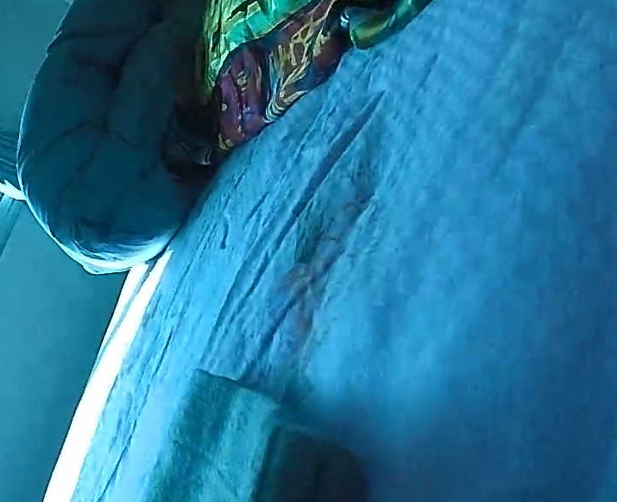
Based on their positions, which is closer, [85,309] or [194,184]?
[194,184]

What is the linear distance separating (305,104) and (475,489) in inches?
14.96

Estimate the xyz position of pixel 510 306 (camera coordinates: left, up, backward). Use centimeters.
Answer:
(-4.3, -1.1, -13.3)

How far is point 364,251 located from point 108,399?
589mm

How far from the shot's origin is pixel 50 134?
0.78 metres

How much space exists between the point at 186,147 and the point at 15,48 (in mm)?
1390

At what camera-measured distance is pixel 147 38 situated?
2.670 feet

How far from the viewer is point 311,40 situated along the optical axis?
0.46 metres

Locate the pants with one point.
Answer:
(250,469)

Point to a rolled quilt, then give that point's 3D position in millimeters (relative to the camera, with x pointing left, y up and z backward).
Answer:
(103, 137), at (255, 152, -786)

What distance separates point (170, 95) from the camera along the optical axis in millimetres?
784

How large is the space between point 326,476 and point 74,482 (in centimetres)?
68.0

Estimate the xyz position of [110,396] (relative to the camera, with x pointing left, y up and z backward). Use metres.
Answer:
(0.233, -0.164, -0.714)

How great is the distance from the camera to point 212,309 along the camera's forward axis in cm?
40.5

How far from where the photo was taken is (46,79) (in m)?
0.78

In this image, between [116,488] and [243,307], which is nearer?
[243,307]

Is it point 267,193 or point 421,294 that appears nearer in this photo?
point 421,294

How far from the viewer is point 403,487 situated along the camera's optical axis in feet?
0.44

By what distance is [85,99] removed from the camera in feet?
2.60
